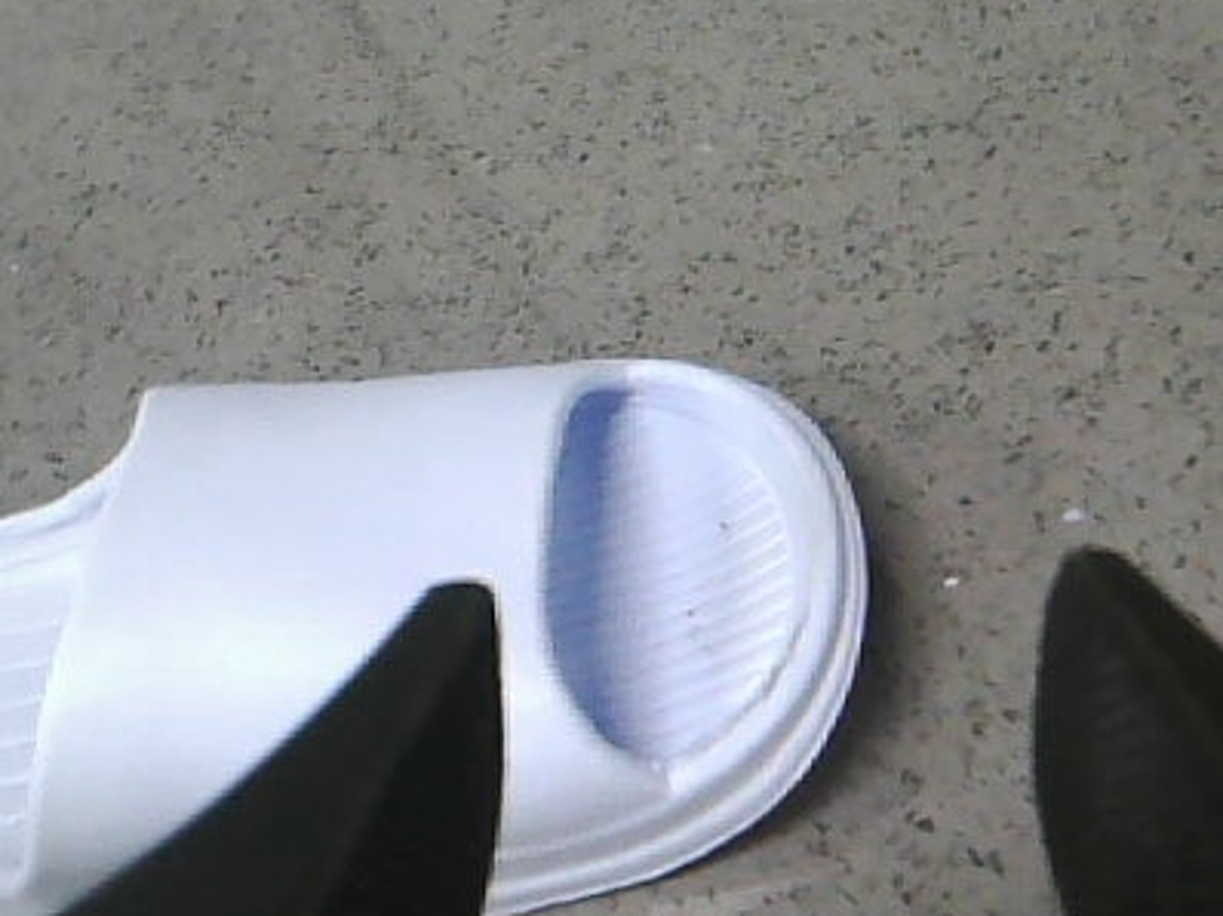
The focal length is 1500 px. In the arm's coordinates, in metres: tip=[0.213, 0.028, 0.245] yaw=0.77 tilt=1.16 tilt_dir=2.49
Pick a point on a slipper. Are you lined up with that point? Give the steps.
Slipper: pixel (13, 699)
Where the gripper would land if it went straight down: below the image
Error right in the image ≈ -0.183 m
Error up in the image ≈ 0.084 m
Image right, in the arm's axes = (cos(yaw), sin(yaw)) = (cos(0.77), sin(0.77)) = (0.718, 0.696)
Image up, in the arm's axes = (-sin(yaw), cos(yaw)) = (-0.696, 0.718)
Move = error right * image right + error up * image up = -0.183 * (0.718, 0.696) + 0.084 * (-0.696, 0.718) = (-0.190, -0.067) m
New position = tip + move = (0.213, 0.028) + (-0.190, -0.067) = (0.023, -0.039) m
Distance to move = sqrt((-0.190)^2 + (-0.067)^2) = 0.201 m
Lined up (within 0.02 m)? 0.201 >= 0.02, so no
